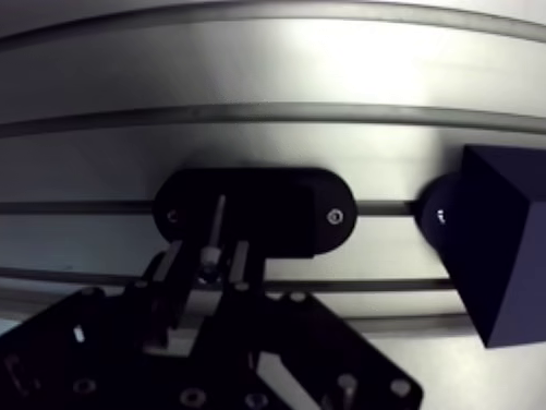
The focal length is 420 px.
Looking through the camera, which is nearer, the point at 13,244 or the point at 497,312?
the point at 497,312

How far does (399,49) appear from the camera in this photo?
179 mm

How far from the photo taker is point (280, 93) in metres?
0.191

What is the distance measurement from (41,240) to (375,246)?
20.2 cm

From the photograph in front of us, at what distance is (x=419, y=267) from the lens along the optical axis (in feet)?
0.744

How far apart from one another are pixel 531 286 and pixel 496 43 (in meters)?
0.117

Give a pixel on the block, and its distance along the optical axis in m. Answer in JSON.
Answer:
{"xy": [541, 245], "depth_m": 0.140}

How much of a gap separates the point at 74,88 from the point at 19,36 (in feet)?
0.169

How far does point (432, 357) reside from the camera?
0.247 metres

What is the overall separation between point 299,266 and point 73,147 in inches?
5.58

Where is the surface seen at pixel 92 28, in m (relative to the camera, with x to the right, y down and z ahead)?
(-0.093, -0.090, 0.186)

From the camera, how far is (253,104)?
0.200 metres

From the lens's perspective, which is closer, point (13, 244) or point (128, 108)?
point (128, 108)

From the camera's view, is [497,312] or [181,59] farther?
[181,59]

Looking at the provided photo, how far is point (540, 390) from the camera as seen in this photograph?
0.855 feet

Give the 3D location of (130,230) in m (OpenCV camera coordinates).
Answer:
(-0.081, 0.014, 0.228)

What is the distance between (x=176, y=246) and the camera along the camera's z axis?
166mm

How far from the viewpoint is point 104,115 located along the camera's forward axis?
0.208 m
